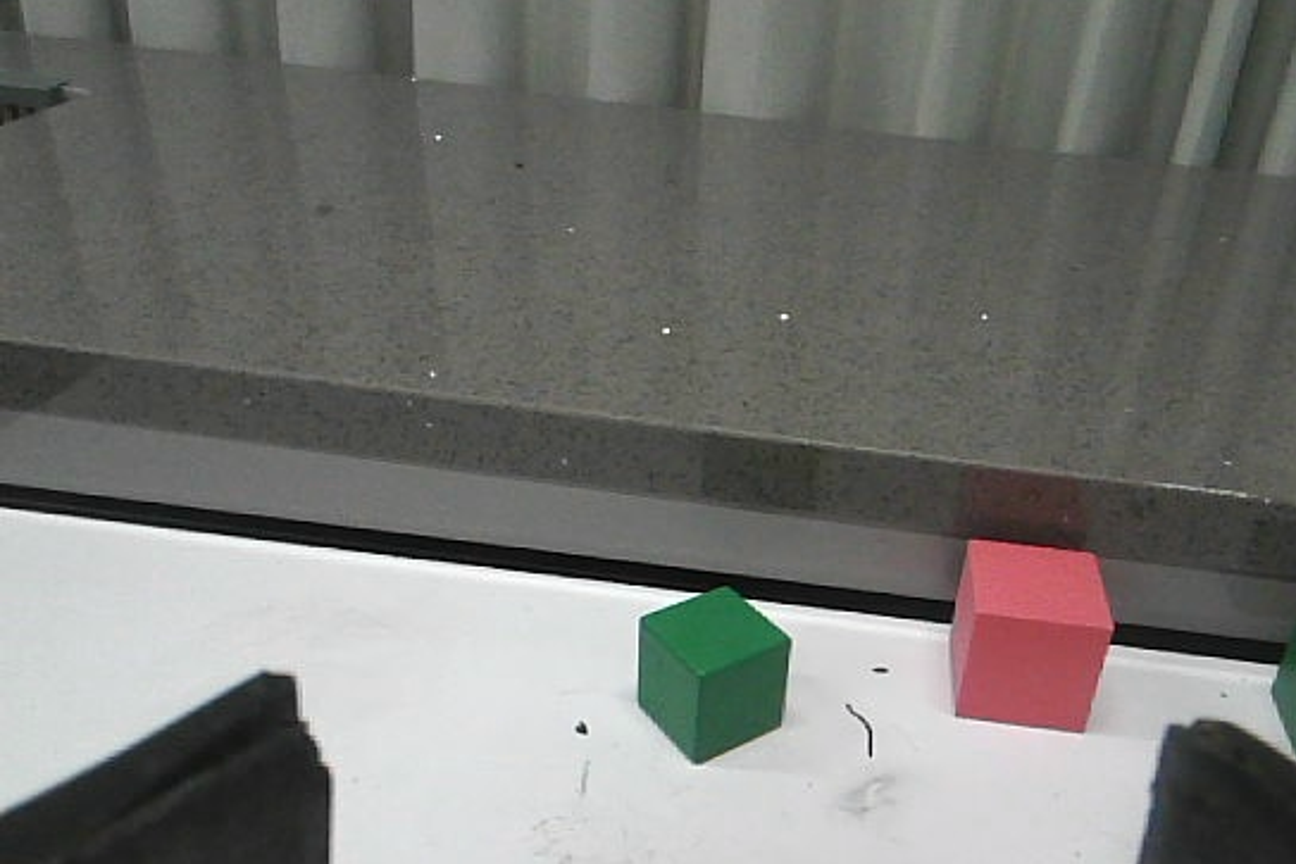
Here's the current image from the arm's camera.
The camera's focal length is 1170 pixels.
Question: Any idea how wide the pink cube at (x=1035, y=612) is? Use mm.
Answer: 67 mm

